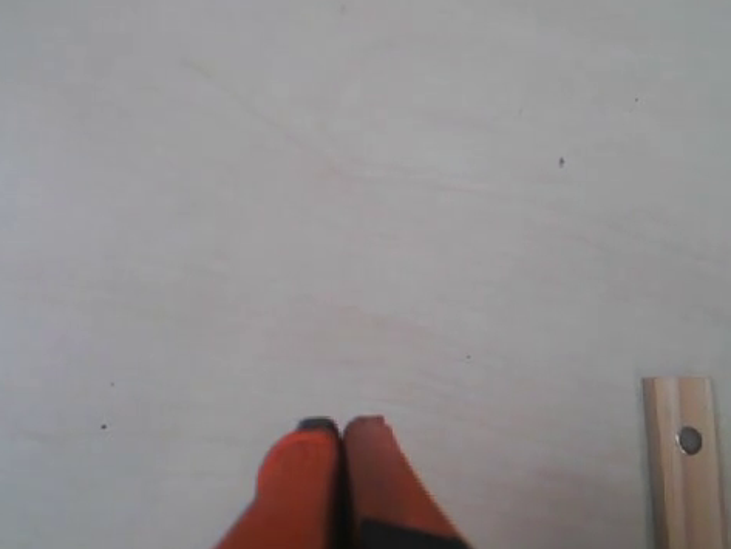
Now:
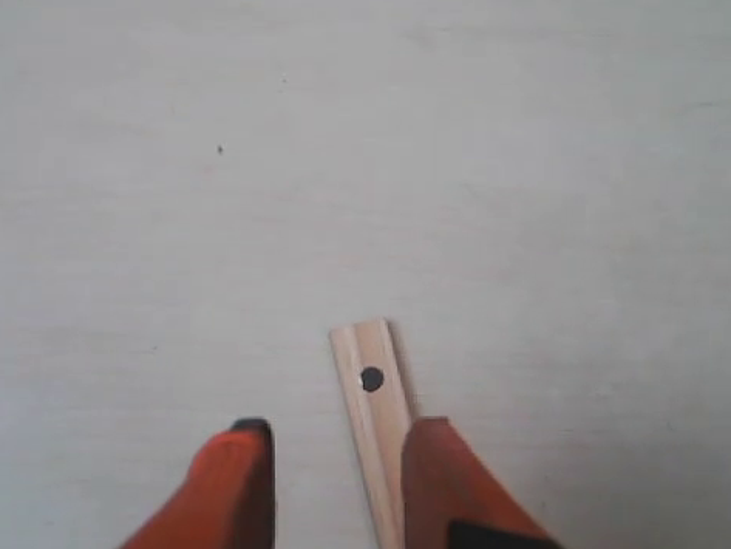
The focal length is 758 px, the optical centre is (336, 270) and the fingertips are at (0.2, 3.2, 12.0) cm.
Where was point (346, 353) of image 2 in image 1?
[666, 406]
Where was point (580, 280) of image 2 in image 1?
out of view
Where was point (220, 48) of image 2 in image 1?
[572, 55]
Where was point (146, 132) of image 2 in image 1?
[487, 130]
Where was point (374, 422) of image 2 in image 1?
[685, 487]
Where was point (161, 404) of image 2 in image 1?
[468, 418]
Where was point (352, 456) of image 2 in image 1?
[647, 516]
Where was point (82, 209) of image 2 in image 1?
[416, 198]
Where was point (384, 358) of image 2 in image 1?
[704, 420]
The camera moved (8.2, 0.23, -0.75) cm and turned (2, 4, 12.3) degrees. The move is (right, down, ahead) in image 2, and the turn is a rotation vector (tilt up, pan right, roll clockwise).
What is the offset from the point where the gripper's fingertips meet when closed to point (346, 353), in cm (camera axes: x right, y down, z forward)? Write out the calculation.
In image 1: (666, 406)
Lens distortion: small
With the camera's turn undone = (666, 406) rotated by (-2, -4, -12.3) degrees = (630, 363)
Disparity in x = 630 − 346 = 284 px
Pixels from centre = 630 − 336 = 294 px
Depth = (focal length × move right − pixels from centre × move ahead) ÷ disparity = (758 × 8.2 − 294 × (-0.75)) ÷ 284 = (6215.6 − (-220.5)) ÷ 284 = 6436.1 ÷ 284 = 22.7 cm
Right of the camera = (x − centre x) × depth ÷ focal length = (346 − 336) × 22.7 ÷ 758 = 0.3 cm
Down from the camera = (y − centre y) × depth ÷ focal length = (353 − 270) × 22.7 ÷ 758 = 2.5 cm
From the fingertips = (right, down, depth) − fingertips = (0.3, 2.5, 22.7) − (0.2, 3.2, 12.0) = (0.1, -0.7, 10.7) cm
Would the fingertips close on that exact spot? no
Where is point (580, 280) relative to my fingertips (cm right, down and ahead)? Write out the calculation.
In image 1: out of view, so can't triangulate
Depth by eye ≈ 25.7 cm
Right of the camera = (x − centre x) × depth ÷ focal length = (580 − 336) × 25.7 ÷ 758 = 8.3 cm
Down from the camera = (y − centre y) × depth ÷ focal length = (280 − 270) × 25.7 ÷ 758 = 0.3 cm
From the fingertips = (right, down, depth) − fingertips = (8.3, 0.3, 25.7) − (0.2, 3.2, 12.0) = (8.1, -2.9, 13.7) cm
Would the fingertips close on that exact spot? no
